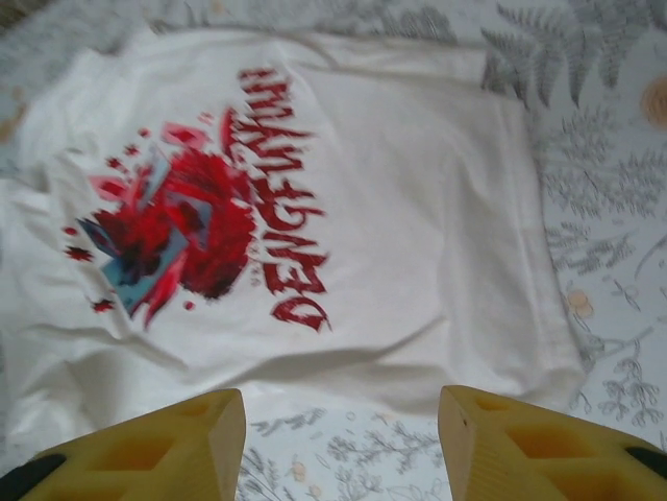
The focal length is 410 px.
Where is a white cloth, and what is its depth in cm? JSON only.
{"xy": [320, 230], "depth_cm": 33.6}
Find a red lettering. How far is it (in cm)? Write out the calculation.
Location: (283, 312)
Edge pixels: (299, 323), (307, 298)
Size in pixels = sqrt((307 - 299)^2 + (323 - 298)^2) = 26 px
True size ≈ 2.1 cm
Depth = focal length * true size / size in pixels = 410 * 2.1 / 26 = 33.1 cm
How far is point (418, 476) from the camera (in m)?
0.278
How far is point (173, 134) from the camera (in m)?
0.416
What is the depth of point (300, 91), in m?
0.362
